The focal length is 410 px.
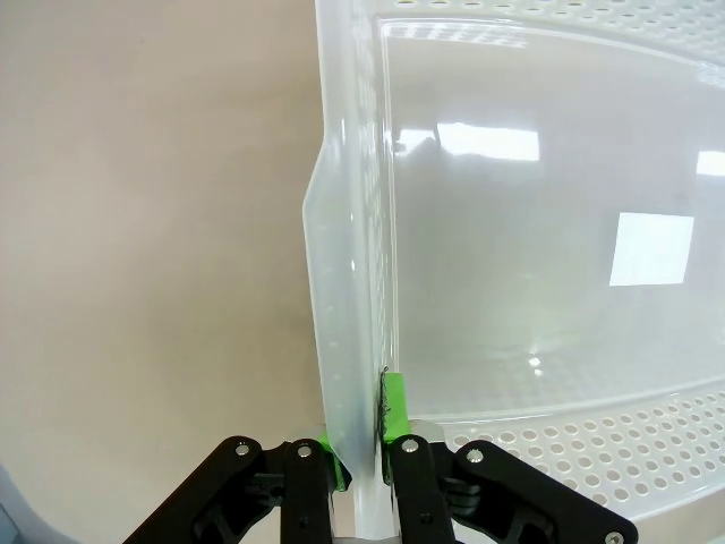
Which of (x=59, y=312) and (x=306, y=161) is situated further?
(x=59, y=312)

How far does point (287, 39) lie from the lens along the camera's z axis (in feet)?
0.51

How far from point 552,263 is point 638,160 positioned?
64 mm

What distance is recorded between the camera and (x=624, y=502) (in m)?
0.13

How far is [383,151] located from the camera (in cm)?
16.8

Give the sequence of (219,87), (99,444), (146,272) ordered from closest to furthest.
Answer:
1. (219,87)
2. (146,272)
3. (99,444)

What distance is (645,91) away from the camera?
13.9cm

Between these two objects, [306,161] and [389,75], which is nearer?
[389,75]

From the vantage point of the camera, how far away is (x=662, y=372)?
181 millimetres

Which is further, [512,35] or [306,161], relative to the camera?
[306,161]

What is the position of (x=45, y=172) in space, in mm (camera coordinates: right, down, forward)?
(-185, -61, 184)

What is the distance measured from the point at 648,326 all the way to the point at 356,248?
0.17 m

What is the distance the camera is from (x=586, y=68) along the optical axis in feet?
0.46

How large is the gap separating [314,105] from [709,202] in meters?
0.20

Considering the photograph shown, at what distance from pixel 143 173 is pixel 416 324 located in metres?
0.15

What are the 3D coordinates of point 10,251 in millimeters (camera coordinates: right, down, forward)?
(-236, -18, 203)

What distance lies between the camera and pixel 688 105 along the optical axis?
138 mm

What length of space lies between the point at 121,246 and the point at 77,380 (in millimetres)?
116

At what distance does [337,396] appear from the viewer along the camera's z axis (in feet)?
0.33

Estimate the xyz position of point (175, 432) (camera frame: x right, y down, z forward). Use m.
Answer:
(-0.119, 0.099, 0.231)

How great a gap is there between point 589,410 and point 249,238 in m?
0.19

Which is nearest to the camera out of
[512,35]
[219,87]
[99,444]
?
[512,35]

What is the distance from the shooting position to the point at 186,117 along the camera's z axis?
16.9 centimetres
